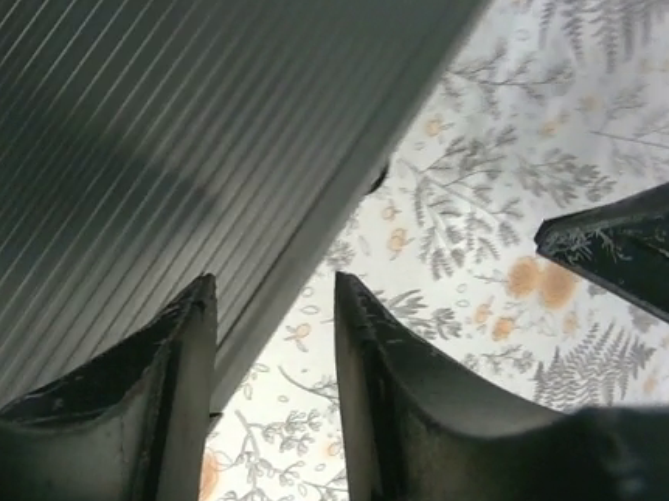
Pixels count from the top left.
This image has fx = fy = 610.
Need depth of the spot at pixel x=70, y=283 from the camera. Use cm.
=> Its depth is about 16 centimeters.
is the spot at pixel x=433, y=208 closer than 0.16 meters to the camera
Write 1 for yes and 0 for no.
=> 0
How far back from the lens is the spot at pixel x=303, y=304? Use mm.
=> The depth is 336 millimeters.
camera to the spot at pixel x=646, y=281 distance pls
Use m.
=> 0.26 meters, roughly.
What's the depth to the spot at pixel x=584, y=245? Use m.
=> Close to 0.27 meters.
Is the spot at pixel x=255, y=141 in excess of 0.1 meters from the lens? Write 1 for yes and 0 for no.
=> 1
